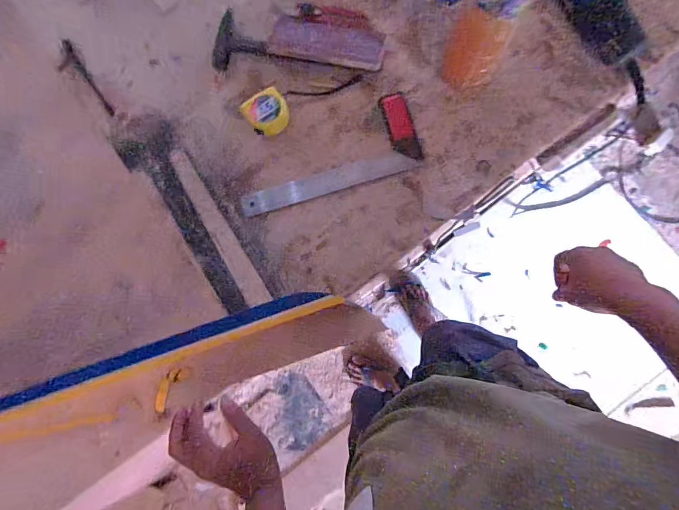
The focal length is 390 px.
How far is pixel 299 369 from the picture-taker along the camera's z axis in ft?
4.405

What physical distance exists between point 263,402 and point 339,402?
0.257m

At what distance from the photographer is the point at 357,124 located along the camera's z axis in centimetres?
62.6

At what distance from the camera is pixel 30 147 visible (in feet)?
2.142

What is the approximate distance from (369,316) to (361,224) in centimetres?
76.2

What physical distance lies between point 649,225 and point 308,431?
132.1 cm

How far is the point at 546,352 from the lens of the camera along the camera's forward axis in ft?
4.270

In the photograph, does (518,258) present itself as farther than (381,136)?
Yes

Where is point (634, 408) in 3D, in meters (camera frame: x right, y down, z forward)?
(0.919, 0.476, 1.210)

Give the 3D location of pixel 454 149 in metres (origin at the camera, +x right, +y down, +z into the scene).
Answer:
(0.184, -0.168, 0.620)

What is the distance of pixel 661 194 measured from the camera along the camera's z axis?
1.302m

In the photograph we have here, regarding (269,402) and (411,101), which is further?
(269,402)

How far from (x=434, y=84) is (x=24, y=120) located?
2.223ft

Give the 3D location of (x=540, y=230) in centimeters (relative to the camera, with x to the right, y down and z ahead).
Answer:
(67.6, -8.4, 130.9)

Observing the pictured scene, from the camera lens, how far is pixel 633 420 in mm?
1215

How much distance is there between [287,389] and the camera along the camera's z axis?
1.330 meters

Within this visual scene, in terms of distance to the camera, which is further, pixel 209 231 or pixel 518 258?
pixel 518 258

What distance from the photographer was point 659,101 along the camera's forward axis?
134.5cm

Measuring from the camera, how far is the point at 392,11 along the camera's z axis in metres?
0.644

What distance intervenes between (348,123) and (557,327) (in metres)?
1.052

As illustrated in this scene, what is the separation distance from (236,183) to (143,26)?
0.324 m
